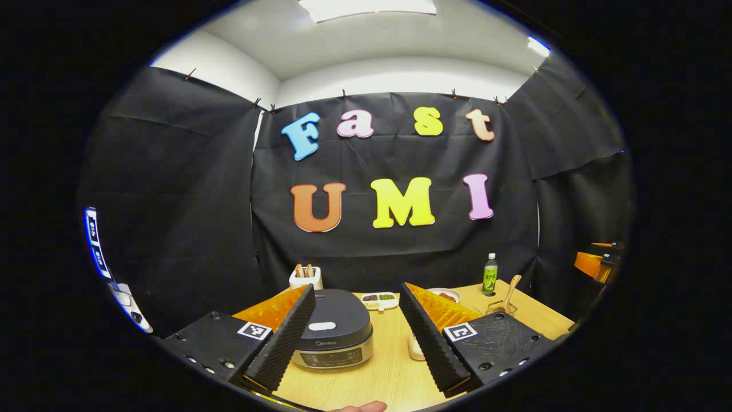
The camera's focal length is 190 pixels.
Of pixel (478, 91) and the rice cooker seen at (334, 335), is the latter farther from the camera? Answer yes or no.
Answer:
No
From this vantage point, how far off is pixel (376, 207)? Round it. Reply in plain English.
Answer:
Roughly 101 cm from the viewpoint.
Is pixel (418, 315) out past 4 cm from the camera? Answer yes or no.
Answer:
Yes
